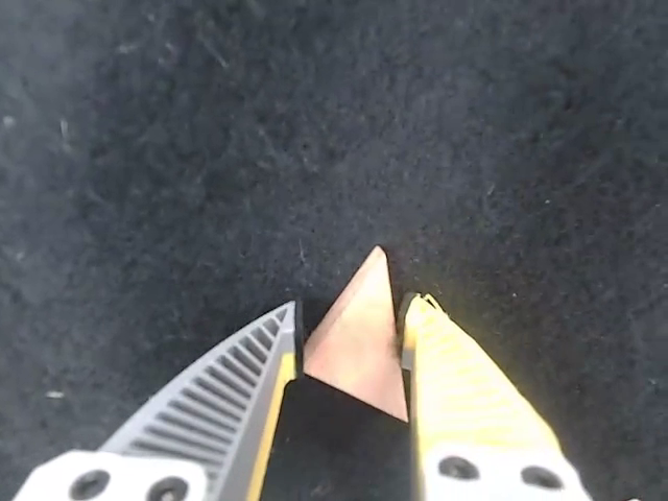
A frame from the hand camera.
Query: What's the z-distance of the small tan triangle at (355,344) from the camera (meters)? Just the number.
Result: 0.127
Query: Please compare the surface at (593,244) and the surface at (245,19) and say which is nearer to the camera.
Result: surface at (245,19)
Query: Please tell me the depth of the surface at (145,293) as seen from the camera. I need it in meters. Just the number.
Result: 0.127
